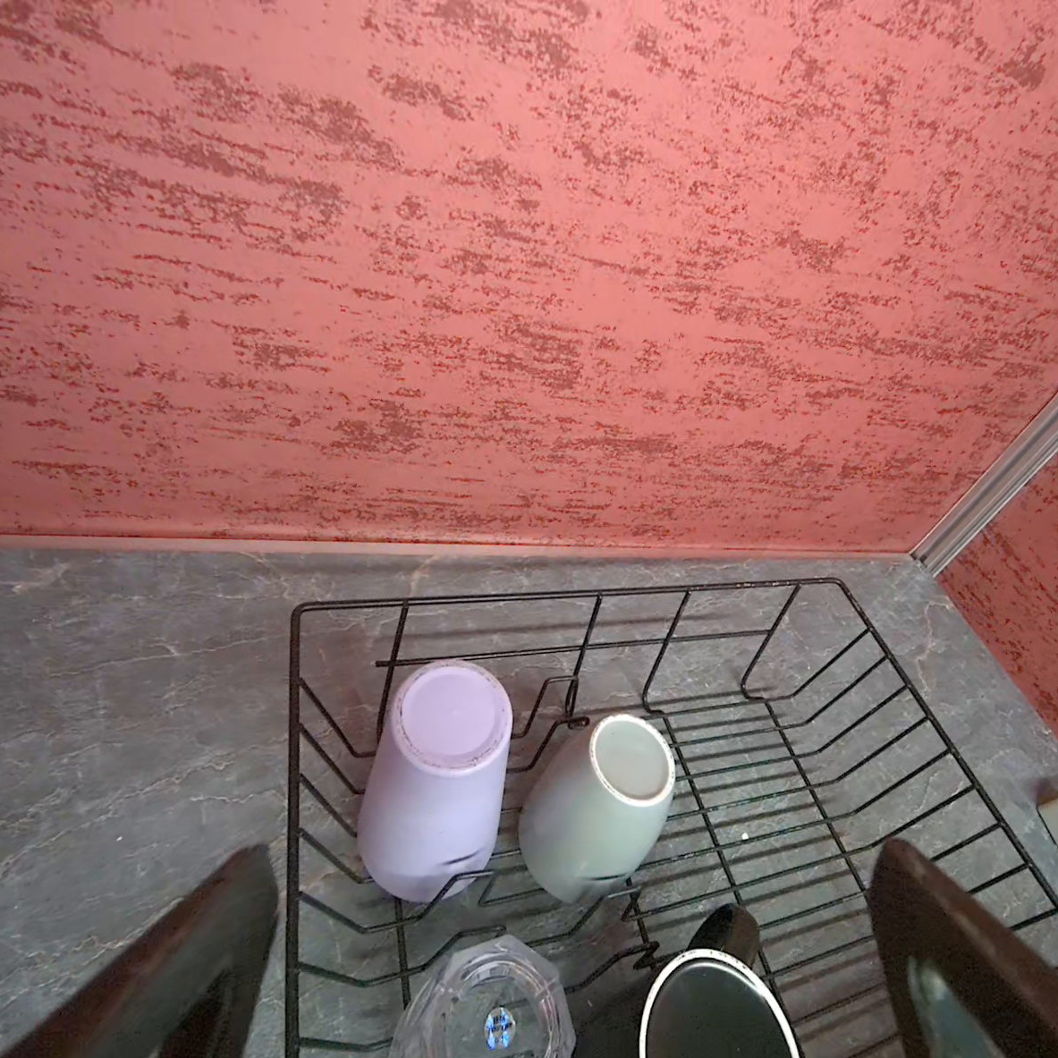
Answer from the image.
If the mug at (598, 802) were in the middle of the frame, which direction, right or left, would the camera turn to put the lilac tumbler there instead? left
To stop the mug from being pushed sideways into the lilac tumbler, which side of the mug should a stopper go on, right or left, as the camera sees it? left
